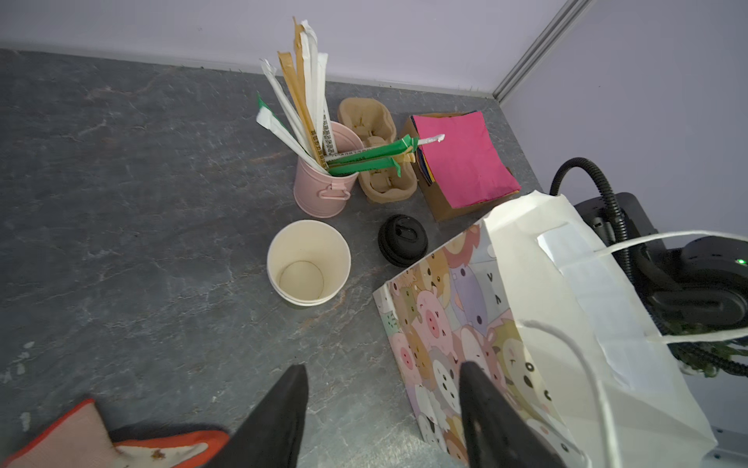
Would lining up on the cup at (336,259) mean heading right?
Nope
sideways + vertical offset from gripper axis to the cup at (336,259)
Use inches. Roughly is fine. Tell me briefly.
Go 2 inches to the left and 4 inches down.
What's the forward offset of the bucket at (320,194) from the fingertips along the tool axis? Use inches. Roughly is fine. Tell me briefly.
About 12 inches along the axis.
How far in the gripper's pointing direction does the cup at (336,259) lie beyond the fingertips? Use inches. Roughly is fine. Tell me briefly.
Estimated 9 inches.
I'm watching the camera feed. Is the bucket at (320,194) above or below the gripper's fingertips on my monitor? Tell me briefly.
The bucket at (320,194) appears above the gripper's fingertips in the image.
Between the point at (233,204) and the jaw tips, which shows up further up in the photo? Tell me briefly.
In the photo, the point at (233,204) appears further up.
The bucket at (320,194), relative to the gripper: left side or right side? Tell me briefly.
Left, no doubt.
